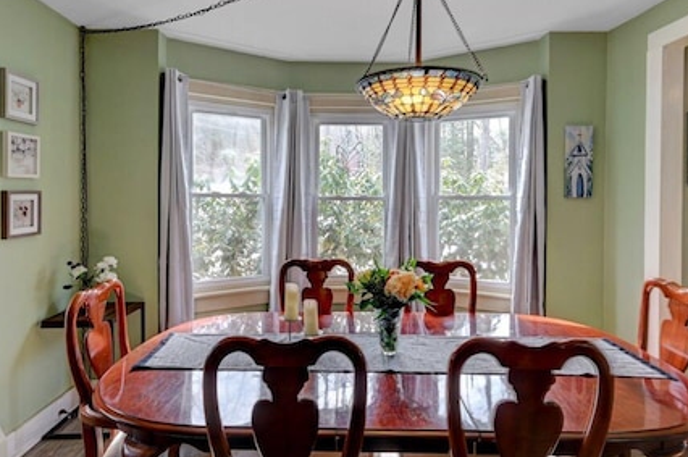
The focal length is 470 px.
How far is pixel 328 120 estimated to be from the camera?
3.92m

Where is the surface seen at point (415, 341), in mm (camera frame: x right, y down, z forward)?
(311, 487, 2111)

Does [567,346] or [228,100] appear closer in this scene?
[567,346]

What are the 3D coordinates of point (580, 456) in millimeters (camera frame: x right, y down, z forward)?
(595, 569, 1250)

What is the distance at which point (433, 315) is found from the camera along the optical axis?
2.61m

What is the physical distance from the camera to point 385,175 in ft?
13.0

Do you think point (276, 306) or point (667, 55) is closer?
point (667, 55)

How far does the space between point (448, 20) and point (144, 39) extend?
2084mm

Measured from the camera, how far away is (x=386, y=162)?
3.95 metres

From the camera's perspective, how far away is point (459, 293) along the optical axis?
389 cm

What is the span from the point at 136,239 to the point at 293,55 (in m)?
1.86

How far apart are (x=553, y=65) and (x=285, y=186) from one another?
7.07ft

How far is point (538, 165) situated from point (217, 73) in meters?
2.49

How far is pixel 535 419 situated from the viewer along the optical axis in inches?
47.7

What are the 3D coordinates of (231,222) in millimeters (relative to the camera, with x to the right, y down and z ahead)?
(-901, -60, 3765)

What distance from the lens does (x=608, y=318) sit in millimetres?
3386

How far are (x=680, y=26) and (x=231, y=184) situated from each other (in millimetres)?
3132

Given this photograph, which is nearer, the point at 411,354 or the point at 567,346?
the point at 567,346

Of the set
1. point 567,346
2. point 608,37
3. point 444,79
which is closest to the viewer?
point 567,346

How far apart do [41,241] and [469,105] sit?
3.16 meters

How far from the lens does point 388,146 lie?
155 inches

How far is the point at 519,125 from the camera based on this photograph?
351cm

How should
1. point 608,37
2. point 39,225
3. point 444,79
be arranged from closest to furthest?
point 444,79 < point 39,225 < point 608,37
